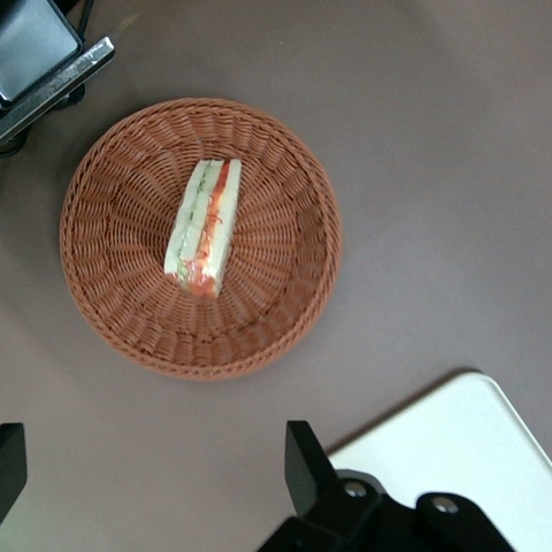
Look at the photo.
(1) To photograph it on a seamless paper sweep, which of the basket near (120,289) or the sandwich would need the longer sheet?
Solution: the basket
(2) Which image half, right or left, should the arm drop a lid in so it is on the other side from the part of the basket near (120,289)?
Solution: right
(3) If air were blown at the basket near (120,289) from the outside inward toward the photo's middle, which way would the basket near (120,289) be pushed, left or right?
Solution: right
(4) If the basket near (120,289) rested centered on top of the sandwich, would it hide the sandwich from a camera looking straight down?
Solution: yes
